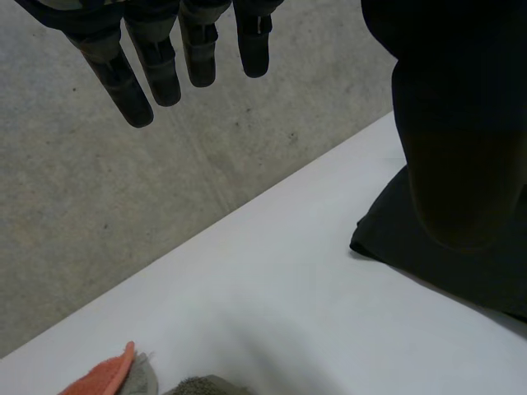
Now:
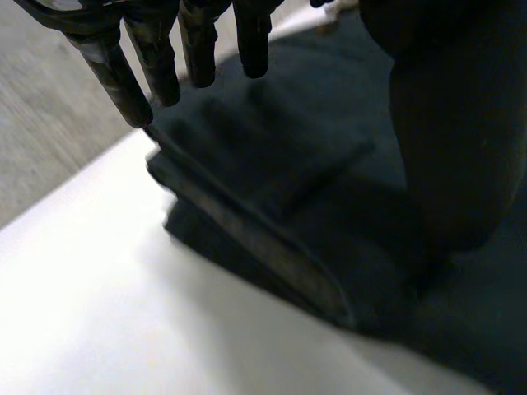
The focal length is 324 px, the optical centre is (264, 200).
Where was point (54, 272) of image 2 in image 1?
[249, 279]
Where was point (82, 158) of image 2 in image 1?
[233, 204]
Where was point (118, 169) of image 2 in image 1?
[271, 215]
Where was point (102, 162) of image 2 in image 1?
[251, 208]
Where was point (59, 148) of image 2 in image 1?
[220, 194]
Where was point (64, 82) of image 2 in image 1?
[233, 148]
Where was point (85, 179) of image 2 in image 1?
[240, 220]
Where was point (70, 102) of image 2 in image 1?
[234, 162]
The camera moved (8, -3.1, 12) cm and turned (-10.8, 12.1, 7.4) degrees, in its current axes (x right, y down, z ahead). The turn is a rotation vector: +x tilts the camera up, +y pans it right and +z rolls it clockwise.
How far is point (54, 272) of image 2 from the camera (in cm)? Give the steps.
Same point in image 1: (249, 279)
Lens distortion: small
Corrected for the turn = (249, 279) rotated by (10.8, -12.1, -7.4) degrees = (187, 223)
Shift in x = 187 − 54 = 133 px
Pixels from centre = 187 − 264 = -77 px
Depth = (focal length × move right − pixels from centre × move ahead) ÷ shift = (324 × 8 − (-77) × 12) ÷ 133 = (2592 − (-924)) ÷ 133 = 3516 ÷ 133 = 26.4 cm
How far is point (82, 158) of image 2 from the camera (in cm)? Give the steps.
Same point in image 1: (233, 204)
Lens distortion: small
Corrected for the turn = (233, 204) rotated by (10.8, -12.1, -7.4) degrees = (157, 150)
Shift in x = 157 − 82 = 75 px
Pixels from centre = 157 − 264 = -107 px
Depth = (focal length × move right − pixels from centre × move ahead) ÷ shift = (324 × 8 − (-107) × 12) ÷ 75 = (2592 − (-1284)) ÷ 75 = 3876 ÷ 75 = 51.7 cm
